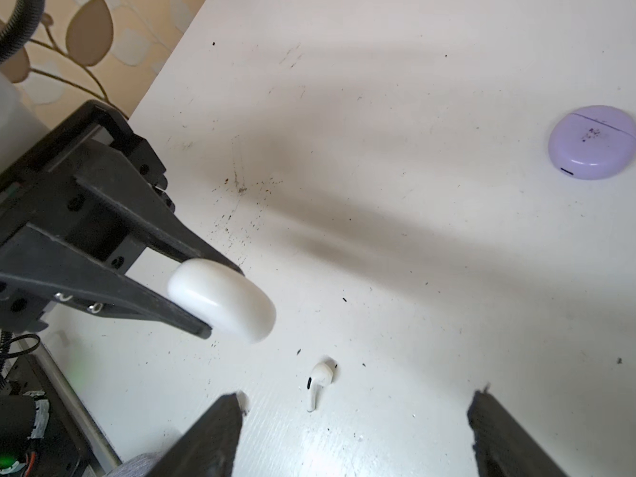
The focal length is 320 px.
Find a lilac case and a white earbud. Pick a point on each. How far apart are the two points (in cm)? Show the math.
Lilac case: at (595, 138), depth ≈ 20.7 cm
White earbud: at (322, 374), depth ≈ 23.4 cm
Difference across the image ≈ 23.6 cm
Depth difference = 23.4 - 20.7 = 2.7 cm
Straight-line distance = √(difference across the image² + depth difference²) = √(23.6² + 2.7²) = 23.8 cm
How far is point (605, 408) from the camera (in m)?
0.174
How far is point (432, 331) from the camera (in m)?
0.225
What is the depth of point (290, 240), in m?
0.306
